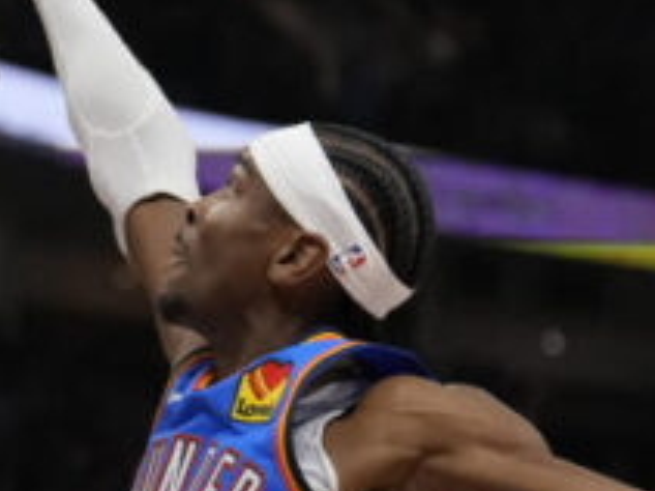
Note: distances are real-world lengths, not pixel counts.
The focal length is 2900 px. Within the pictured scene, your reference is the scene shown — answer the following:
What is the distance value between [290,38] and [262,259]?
14292 mm

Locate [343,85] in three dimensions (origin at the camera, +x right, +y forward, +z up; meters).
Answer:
(0.09, 16.85, 0.93)

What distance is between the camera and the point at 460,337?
21.0 m

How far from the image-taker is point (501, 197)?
16.8 m

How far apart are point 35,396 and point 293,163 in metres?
12.5

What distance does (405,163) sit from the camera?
378 centimetres

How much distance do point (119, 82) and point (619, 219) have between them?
13.6 meters

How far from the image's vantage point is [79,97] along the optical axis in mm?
4234

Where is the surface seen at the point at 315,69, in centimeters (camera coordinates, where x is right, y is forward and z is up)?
(-7, 1724, 104)

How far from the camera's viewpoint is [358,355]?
11.5 feet

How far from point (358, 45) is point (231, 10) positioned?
159 centimetres

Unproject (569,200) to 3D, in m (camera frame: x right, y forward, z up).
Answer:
(1.42, 17.21, 0.27)

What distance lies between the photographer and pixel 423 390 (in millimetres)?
3398

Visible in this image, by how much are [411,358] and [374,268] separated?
20 cm

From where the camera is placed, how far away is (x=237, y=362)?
3.75m

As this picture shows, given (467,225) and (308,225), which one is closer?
(308,225)

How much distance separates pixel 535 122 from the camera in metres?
16.9

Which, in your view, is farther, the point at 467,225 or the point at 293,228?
the point at 467,225

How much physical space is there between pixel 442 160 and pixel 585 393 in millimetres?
6302

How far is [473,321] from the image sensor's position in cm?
2101
